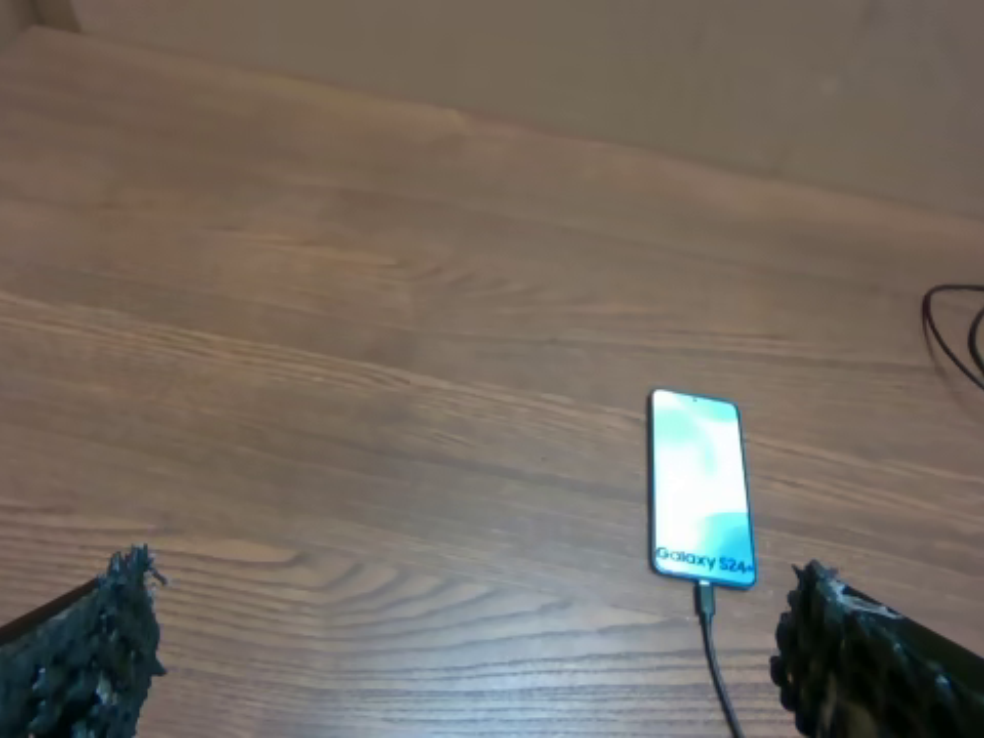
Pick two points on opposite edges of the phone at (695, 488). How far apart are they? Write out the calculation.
Physical size ~ 7.7 cm
Opposite edges: (649, 489), (746, 488)
Size in the image = sqrt((746 - 649)**2 + (489 - 488)**2) = 97 px
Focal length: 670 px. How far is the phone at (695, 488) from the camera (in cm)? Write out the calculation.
Distance from the camera = focal length * physical size / size in the image = 670 * 7.7 / 97 = 53.2 cm
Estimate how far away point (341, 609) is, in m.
0.42
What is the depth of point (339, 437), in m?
0.49
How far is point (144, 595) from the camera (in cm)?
9.4
